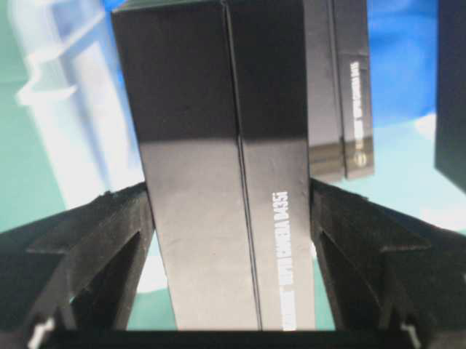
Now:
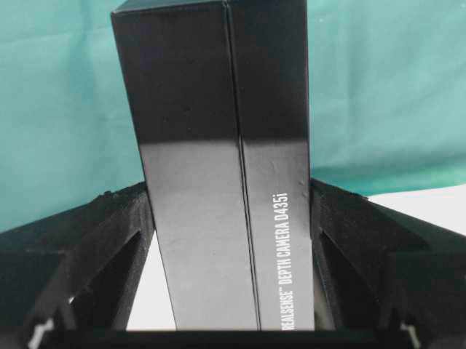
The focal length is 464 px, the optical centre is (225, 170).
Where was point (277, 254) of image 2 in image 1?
moved
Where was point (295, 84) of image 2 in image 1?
moved
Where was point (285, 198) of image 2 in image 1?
moved
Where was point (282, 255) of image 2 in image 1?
moved
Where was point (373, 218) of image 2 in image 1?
on the gripper
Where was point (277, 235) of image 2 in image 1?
moved
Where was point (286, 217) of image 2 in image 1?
moved
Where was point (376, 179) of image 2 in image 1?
out of view
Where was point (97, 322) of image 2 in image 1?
on the gripper
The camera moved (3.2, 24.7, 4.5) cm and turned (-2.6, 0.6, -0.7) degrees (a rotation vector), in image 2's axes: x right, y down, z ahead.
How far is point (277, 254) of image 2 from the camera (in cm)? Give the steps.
In image 1: it moved, so can't triangulate
Depth by eye ≈ 16.3 cm
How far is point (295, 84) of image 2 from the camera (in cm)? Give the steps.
In image 1: it moved, so can't triangulate
Depth by eye ≈ 13.6 cm
